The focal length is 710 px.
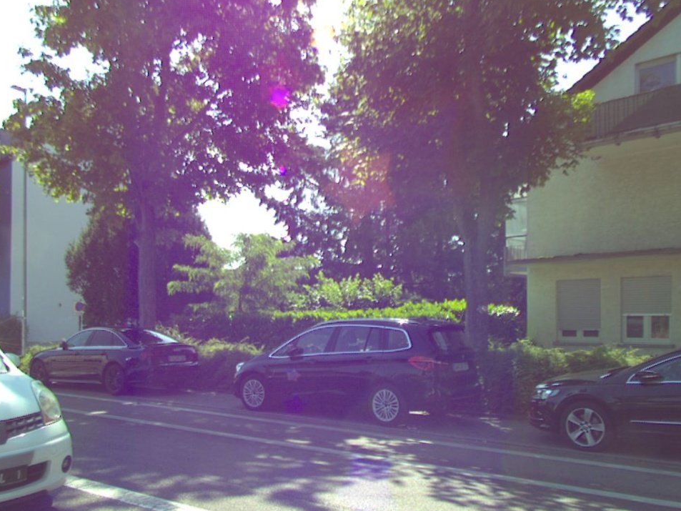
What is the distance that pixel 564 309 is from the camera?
20.4 meters

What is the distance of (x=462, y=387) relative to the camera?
10904 mm

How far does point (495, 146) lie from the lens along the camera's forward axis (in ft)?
41.0

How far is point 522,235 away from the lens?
73.9ft

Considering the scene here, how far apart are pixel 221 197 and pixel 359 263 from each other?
22.8 metres

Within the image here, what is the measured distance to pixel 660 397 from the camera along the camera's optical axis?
338 inches

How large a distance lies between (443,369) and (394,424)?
1.07 meters

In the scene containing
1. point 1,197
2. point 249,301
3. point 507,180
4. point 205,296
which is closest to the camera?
point 507,180

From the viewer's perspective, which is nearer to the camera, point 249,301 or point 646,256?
point 646,256

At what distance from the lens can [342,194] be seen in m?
36.3

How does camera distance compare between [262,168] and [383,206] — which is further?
[383,206]

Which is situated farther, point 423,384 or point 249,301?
point 249,301

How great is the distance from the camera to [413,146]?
506 inches

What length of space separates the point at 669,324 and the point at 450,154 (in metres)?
8.84

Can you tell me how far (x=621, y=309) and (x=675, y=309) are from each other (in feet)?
4.41

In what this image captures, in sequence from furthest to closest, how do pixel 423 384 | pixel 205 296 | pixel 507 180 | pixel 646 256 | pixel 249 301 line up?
pixel 205 296 > pixel 249 301 > pixel 646 256 > pixel 507 180 > pixel 423 384

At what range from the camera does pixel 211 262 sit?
24.5 metres

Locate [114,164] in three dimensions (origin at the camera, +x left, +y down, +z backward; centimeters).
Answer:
(526, -204, -1636)

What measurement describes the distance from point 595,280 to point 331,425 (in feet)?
37.5

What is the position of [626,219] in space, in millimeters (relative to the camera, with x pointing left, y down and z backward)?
(-7399, -866, -19367)

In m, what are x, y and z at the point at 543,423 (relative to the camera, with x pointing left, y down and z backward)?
(-2.63, 2.14, -9.46)

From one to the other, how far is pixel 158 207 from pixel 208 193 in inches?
73.2

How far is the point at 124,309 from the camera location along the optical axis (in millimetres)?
24664
